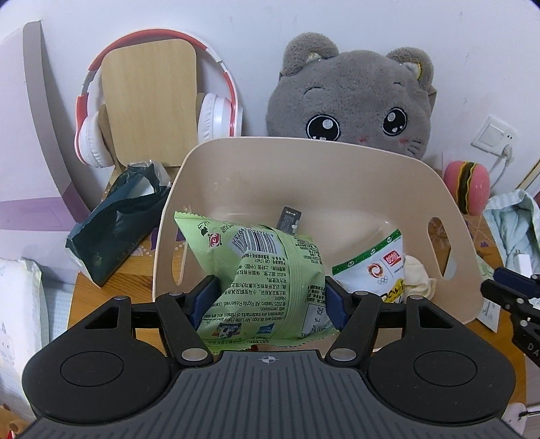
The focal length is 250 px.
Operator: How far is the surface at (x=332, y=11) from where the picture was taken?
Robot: 22.8 centimeters.
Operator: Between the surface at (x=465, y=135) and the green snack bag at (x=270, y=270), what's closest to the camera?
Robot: The green snack bag at (x=270, y=270).
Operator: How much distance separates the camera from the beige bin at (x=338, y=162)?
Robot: Roughly 27.9 centimeters from the viewpoint.
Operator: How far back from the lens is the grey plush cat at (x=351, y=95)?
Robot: Depth: 26.8 centimeters.
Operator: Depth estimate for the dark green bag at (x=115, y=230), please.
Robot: Maybe 26.1 centimeters.
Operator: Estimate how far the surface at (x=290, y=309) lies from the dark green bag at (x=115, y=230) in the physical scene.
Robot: ~24.1 centimeters
